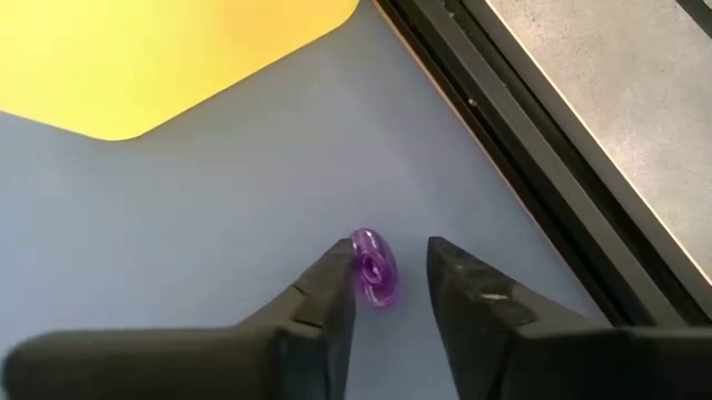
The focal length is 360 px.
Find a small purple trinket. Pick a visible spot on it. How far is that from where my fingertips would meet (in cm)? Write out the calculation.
Where the fingertips would meet: at (389, 261), depth ≈ 10.9 cm
Small purple trinket: at (372, 250), depth ≈ 11.4 cm
Forward = object depth − fingertip depth = 11.4 − 10.9 = 0.5 cm
Right of the fingertips ≈ -0.5 cm
Down from the fingertips ≈ -0.2 cm
Distance = √(forward² + right² + down²) = √(0.5² + (-0.5)² + (-0.2)²) = 0.7 cm
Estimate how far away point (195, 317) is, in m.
0.113
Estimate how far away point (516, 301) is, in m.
0.067
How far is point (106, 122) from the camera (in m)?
0.104
